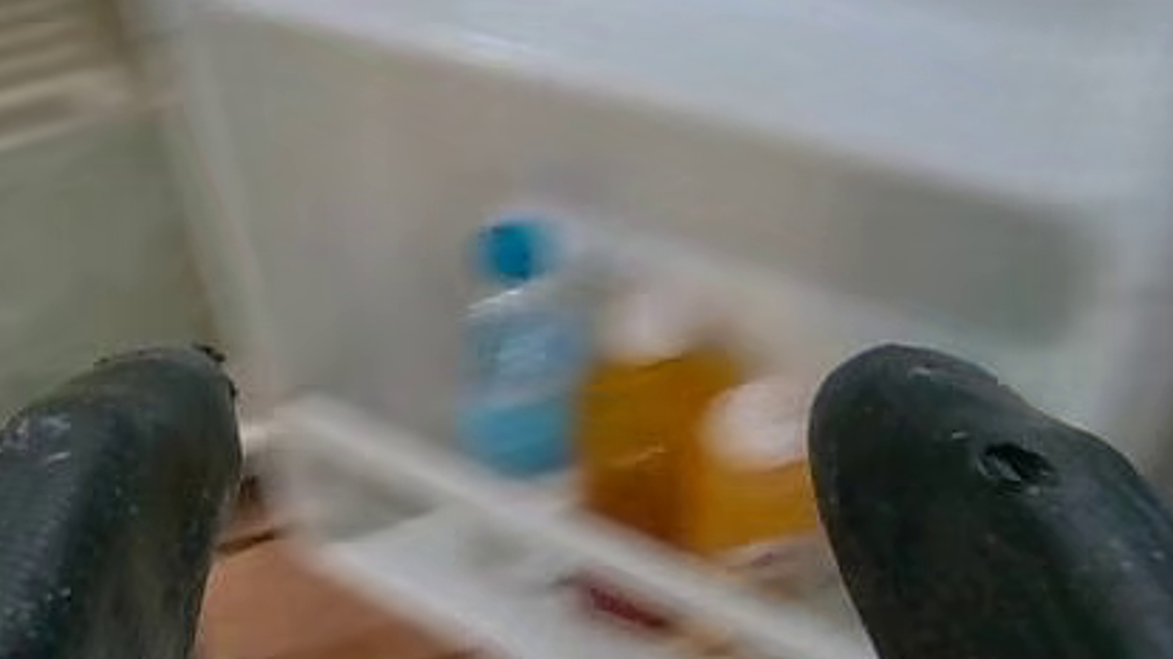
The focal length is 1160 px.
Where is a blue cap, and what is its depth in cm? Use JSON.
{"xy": [515, 247], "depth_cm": 45.8}
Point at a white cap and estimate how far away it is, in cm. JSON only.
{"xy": [753, 425], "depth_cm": 43.9}
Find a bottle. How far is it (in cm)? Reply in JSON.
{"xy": [527, 340], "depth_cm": 47.9}
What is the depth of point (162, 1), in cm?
40.5
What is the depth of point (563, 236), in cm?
47.2
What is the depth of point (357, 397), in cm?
54.1
